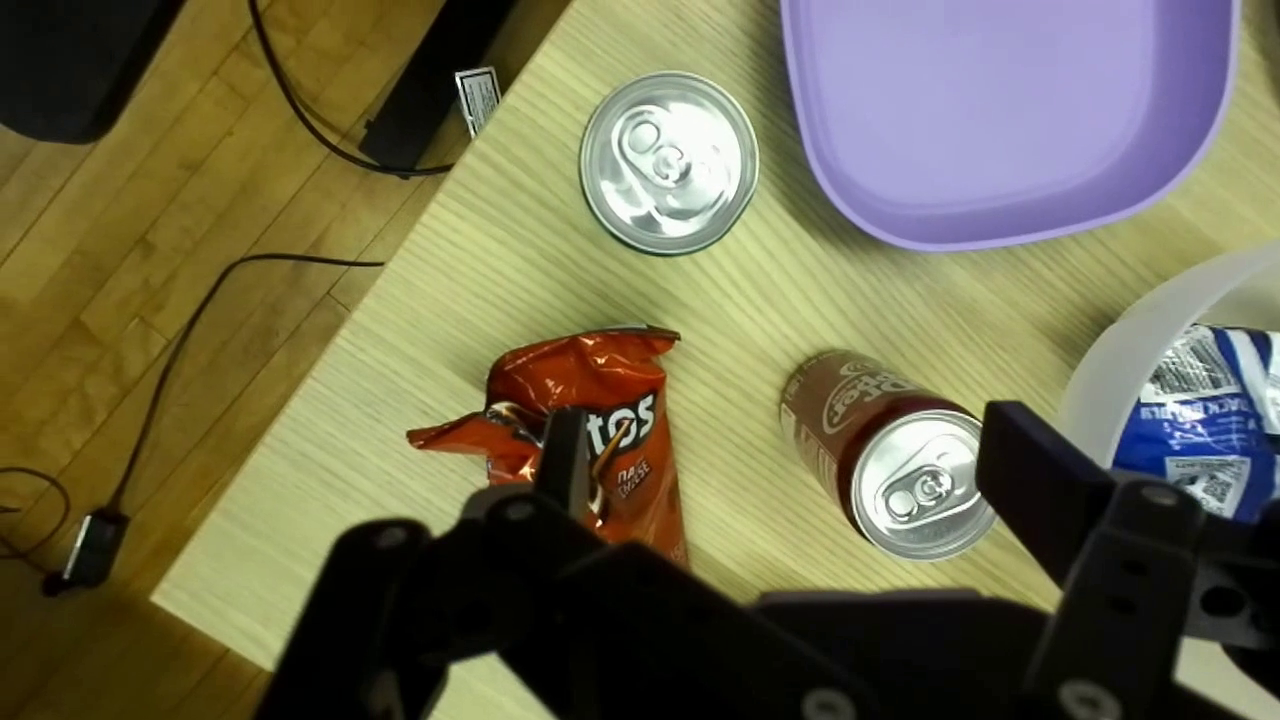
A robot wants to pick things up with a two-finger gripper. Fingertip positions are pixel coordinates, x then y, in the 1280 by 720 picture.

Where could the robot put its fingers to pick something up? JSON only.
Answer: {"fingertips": [[592, 76], [724, 262]]}

